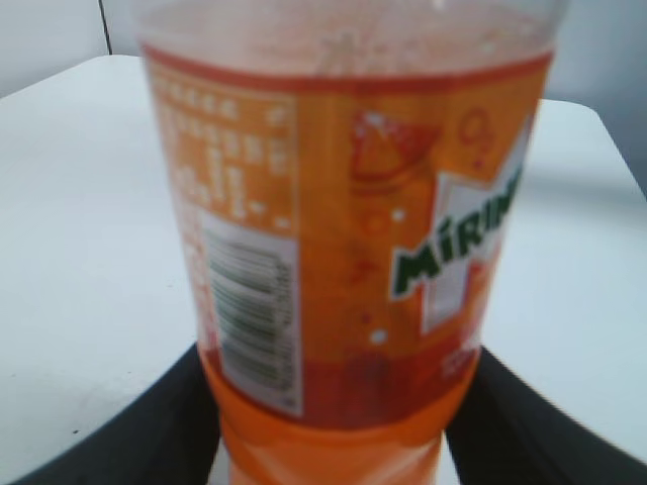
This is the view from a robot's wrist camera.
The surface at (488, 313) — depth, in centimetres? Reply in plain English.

The depth of the surface at (488, 313) is 25.6 cm.

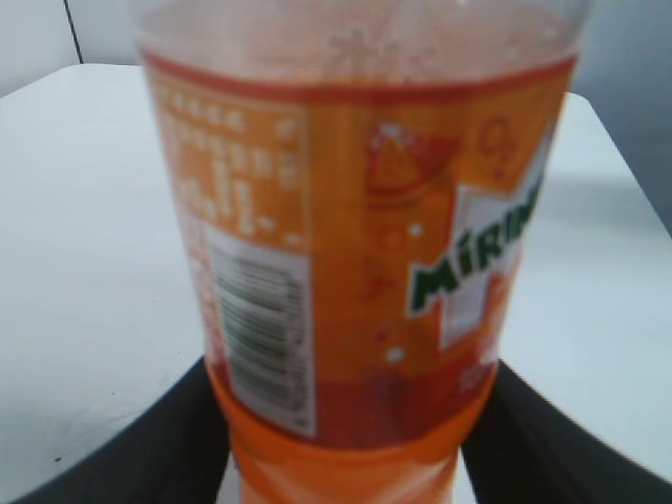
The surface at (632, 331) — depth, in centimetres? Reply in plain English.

The depth of the surface at (632, 331) is 25.1 cm.

